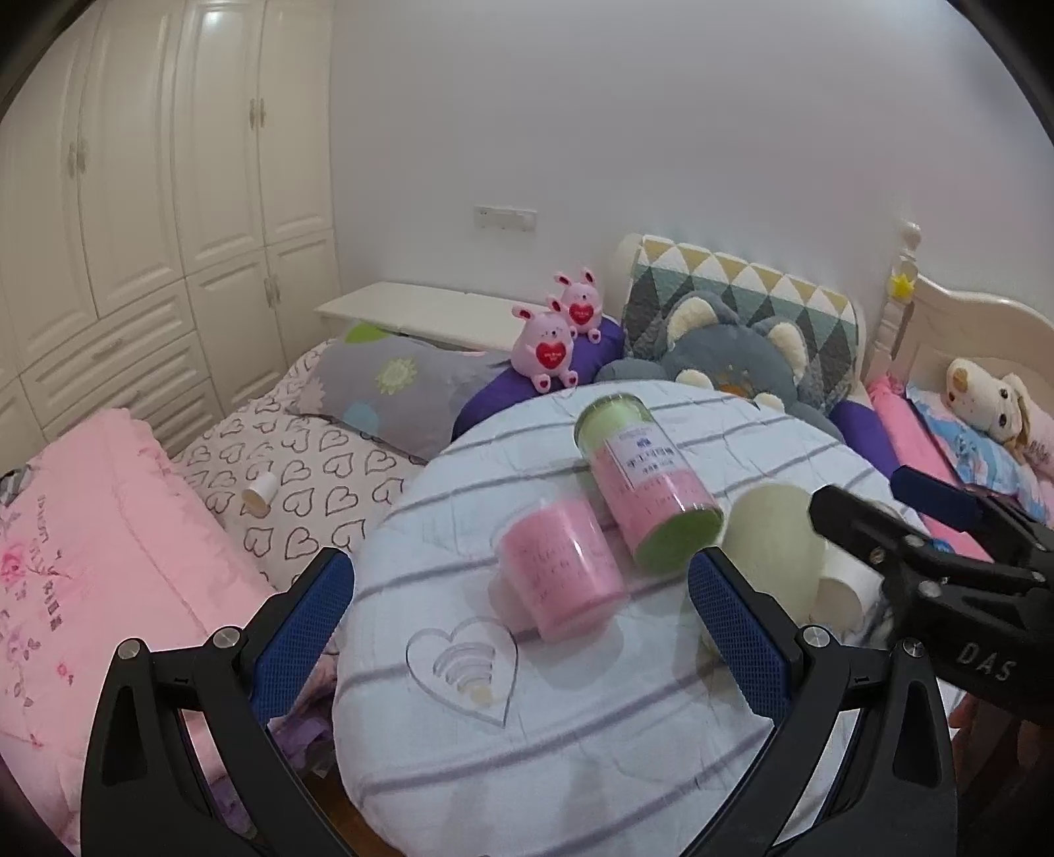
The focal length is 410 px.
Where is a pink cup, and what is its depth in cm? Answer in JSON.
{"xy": [554, 554], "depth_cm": 21.0}
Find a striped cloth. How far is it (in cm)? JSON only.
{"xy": [620, 739], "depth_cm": 16.6}
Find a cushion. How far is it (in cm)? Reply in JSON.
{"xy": [396, 388], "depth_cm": 102.7}
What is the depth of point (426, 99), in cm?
110.6
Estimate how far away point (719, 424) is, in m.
0.408
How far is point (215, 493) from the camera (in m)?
0.834
